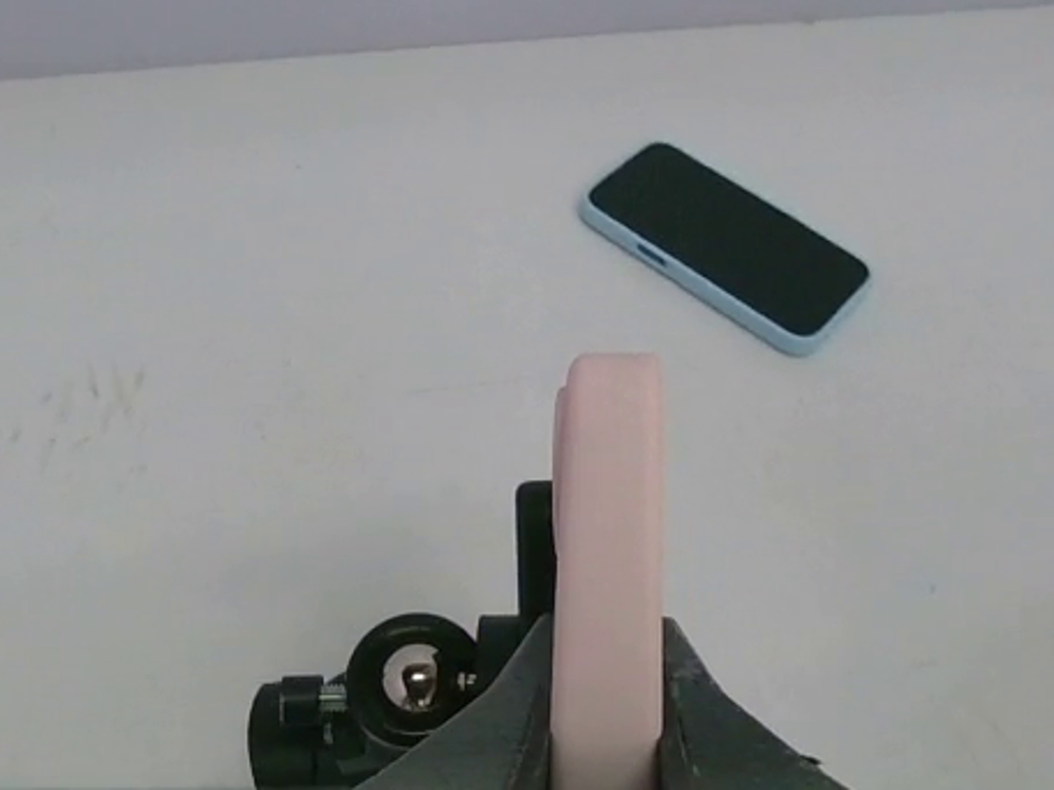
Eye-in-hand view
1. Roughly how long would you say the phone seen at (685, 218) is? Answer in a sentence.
Judging from the image, the phone seen at (685, 218) is about 14.8 centimetres long.
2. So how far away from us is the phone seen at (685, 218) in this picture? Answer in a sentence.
The camera is separated from the phone seen at (685, 218) by 47.3 centimetres.
